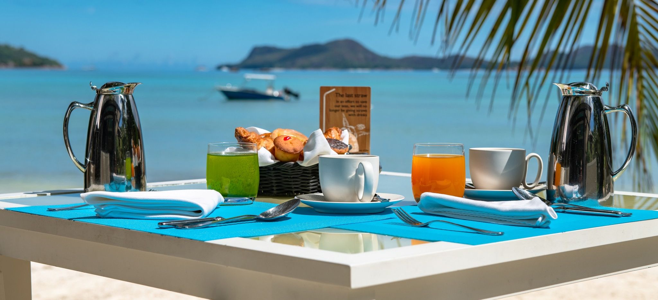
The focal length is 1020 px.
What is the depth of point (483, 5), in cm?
153.0
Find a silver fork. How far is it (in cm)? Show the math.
Pixel: (420, 224)
Edge pixels: (393, 212), (503, 233)
Apparent size = √((503 − 393)² + (233 − 212)²) = 112 px
True size ≈ 15.4 cm
Distance = focal length × true size ÷ apparent size = 1020 × 15.4 ÷ 112 = 140.2 cm
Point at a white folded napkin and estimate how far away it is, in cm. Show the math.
Pixel: (154, 204)
Edge pixels: (83, 200), (222, 201)
Apparent size = √((222 − 83)² + (201 − 200)²) = 139 px
True size ≈ 19.5 cm
Distance = focal length × true size ÷ apparent size = 1020 × 19.5 ÷ 139 = 143.1 cm
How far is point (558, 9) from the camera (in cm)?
152.4
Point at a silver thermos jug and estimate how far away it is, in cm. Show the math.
Pixel: (584, 146)
Edge pixels: (582, 200), (588, 82)
Apparent size = √((588 − 582)² + (200 − 82)²) = 118 px
True size ≈ 18.0 cm
Distance = focal length × true size ÷ apparent size = 1020 × 18.0 ÷ 118 = 155.6 cm
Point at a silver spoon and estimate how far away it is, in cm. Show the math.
Pixel: (262, 216)
Edge pixels: (176, 227), (298, 205)
Apparent size = √((298 − 176)² + (227 − 205)²) = 124 px
True size ≈ 17.4 cm
Distance = focal length × true size ÷ apparent size = 1020 × 17.4 ÷ 124 = 143.1 cm
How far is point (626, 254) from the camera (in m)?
1.429
